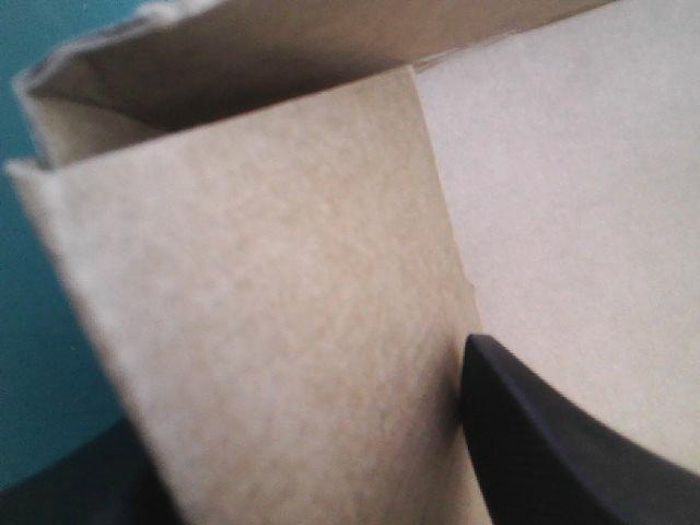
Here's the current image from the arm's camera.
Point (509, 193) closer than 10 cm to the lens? no
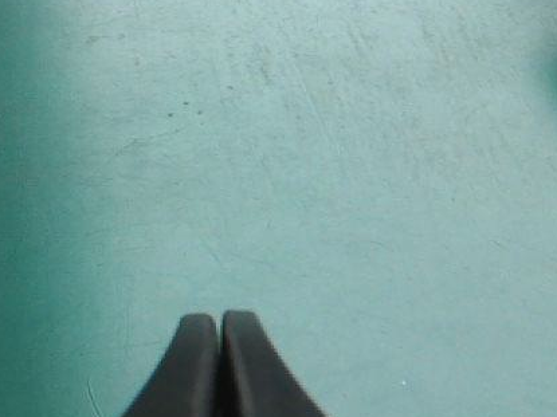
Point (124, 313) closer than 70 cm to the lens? yes
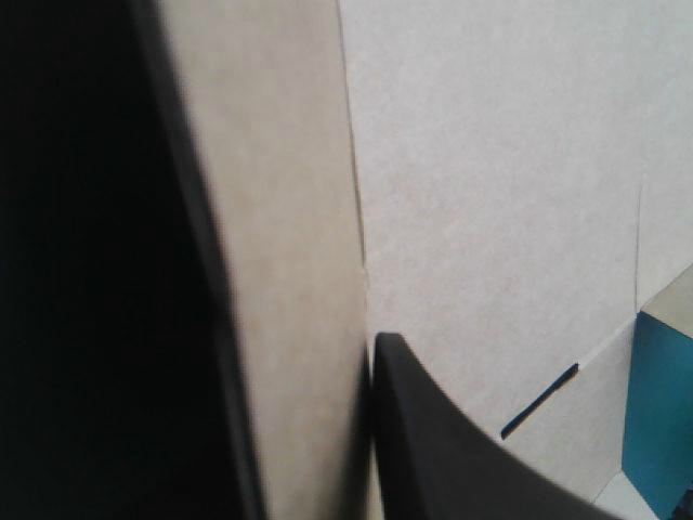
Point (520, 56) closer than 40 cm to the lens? yes
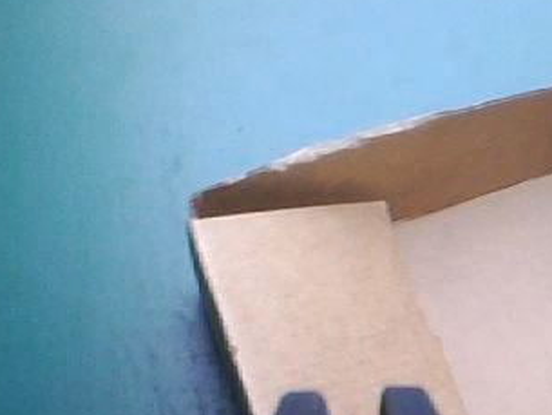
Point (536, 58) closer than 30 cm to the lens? no
